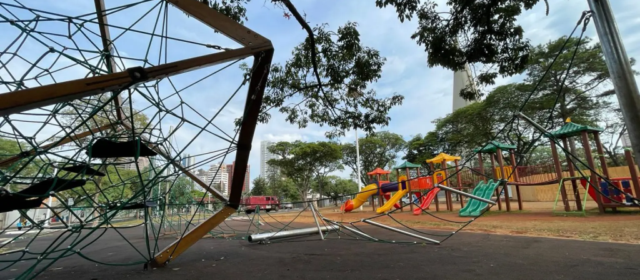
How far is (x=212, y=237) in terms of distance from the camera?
26.1 feet

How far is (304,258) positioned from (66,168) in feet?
10.6

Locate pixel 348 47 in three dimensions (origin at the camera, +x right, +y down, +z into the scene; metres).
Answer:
(0.50, -1.62, 5.25)

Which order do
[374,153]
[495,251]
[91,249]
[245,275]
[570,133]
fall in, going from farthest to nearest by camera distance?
1. [374,153]
2. [570,133]
3. [91,249]
4. [495,251]
5. [245,275]

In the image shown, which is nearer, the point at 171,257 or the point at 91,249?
the point at 171,257

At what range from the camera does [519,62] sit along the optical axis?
447 cm

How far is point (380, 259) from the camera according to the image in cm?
428

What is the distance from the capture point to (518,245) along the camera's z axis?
16.8 feet

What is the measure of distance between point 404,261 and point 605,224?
23.7 ft

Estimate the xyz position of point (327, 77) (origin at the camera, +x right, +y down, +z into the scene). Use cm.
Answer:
(13, -118, 562)

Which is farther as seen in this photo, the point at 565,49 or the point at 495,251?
the point at 565,49

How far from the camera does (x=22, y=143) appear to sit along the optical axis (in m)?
4.84

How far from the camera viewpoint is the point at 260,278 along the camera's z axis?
3473 millimetres

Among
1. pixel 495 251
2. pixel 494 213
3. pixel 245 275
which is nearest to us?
pixel 245 275

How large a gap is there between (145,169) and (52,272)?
10.5 feet

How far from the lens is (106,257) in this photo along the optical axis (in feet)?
18.1

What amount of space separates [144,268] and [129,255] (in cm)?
213

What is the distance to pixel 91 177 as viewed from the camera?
3.63 metres

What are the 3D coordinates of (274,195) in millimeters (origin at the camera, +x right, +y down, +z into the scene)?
(-7246, 8725, 47312)

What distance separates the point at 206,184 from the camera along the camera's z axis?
4.93 meters

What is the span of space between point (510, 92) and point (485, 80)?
61.2 feet

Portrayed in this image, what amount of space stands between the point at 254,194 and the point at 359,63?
46517 millimetres

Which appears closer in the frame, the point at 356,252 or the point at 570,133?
the point at 356,252
